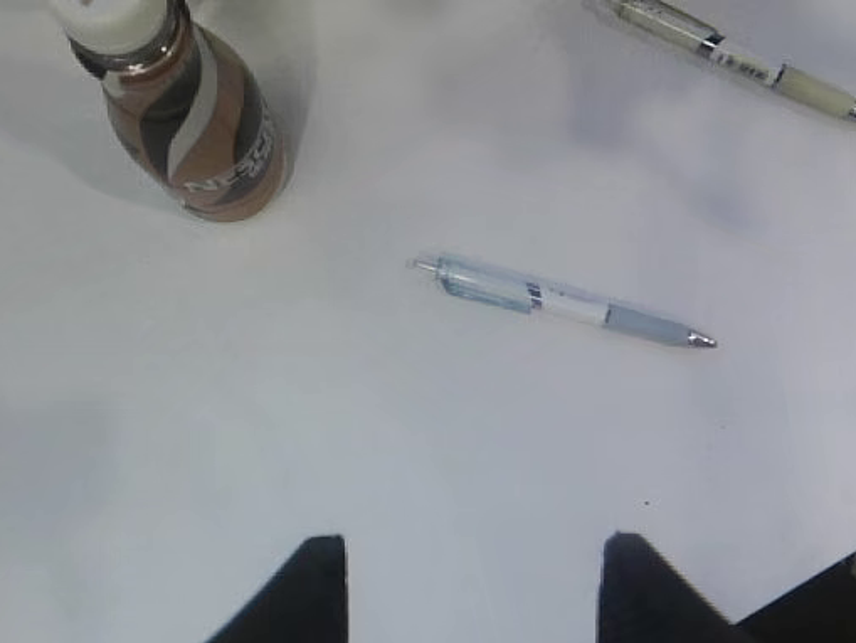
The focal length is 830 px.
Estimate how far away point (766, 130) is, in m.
0.41
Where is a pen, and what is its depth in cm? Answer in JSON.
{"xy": [464, 278], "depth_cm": 39.3}
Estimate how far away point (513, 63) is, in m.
0.41
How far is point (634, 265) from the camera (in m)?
0.40
